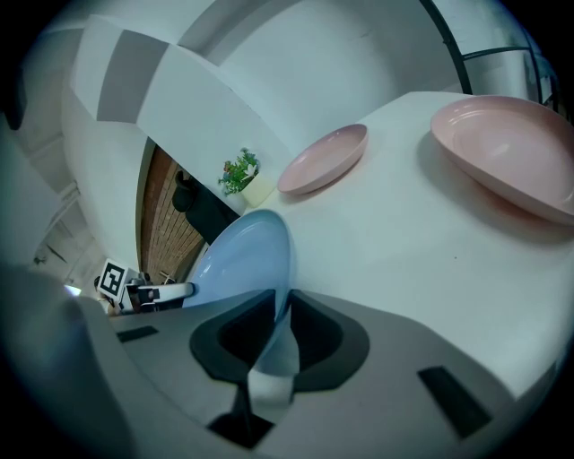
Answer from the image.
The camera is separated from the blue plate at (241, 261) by 8.2 in.
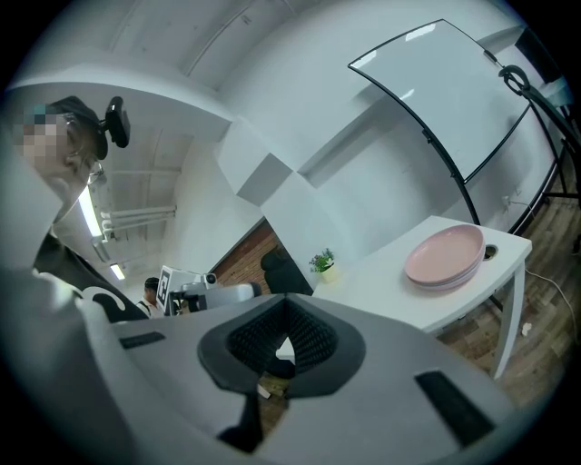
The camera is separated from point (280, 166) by 34.3 in.
